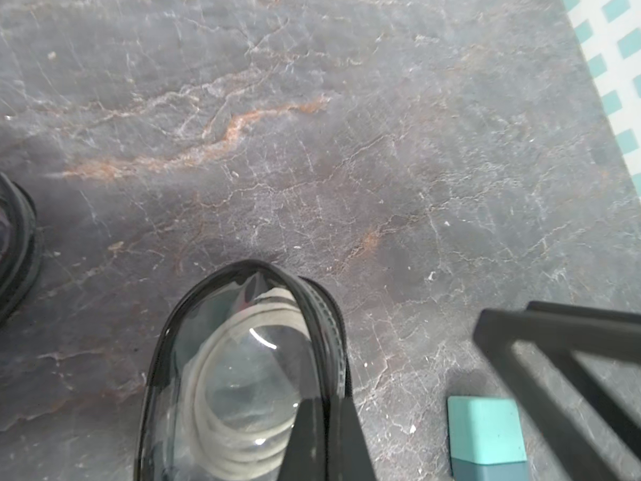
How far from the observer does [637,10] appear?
0.482 meters

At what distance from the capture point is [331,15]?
290 millimetres

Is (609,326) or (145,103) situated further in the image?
(145,103)

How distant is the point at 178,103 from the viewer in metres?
0.212

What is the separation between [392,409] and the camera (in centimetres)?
22.5

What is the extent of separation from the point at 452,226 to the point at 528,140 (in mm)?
168

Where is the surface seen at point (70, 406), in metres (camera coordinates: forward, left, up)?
(0.157, 0.107, -0.066)

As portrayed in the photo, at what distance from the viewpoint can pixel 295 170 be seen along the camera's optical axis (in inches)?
9.32

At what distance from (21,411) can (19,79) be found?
0.485 feet

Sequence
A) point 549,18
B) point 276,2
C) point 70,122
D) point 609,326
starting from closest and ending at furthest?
point 609,326 < point 70,122 < point 276,2 < point 549,18

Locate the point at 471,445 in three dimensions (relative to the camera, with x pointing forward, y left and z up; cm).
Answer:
(21.9, -9.0, -11.3)

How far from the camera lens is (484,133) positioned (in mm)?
342

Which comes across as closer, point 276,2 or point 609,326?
point 609,326

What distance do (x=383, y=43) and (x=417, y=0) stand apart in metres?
0.086

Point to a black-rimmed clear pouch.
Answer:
[225, 408]

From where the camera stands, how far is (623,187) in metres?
0.441

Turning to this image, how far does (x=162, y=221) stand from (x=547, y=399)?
0.186 meters

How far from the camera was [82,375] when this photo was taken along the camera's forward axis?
0.530 ft
